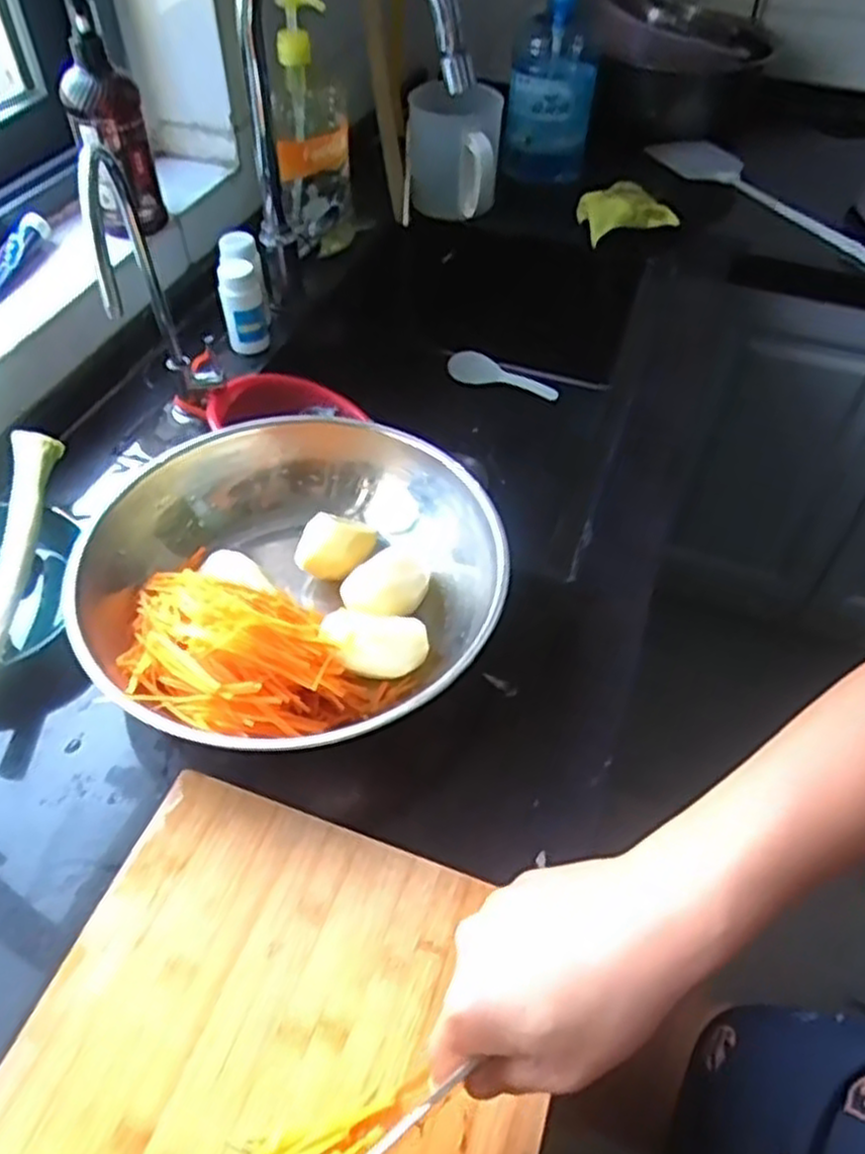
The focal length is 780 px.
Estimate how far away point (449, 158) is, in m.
0.962
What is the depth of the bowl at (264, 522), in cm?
58.9
